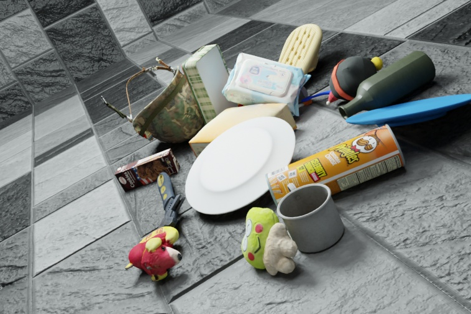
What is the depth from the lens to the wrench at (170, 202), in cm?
116.9
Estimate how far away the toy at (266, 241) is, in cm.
83.0
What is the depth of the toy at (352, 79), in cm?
123.1
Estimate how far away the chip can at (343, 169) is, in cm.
93.7
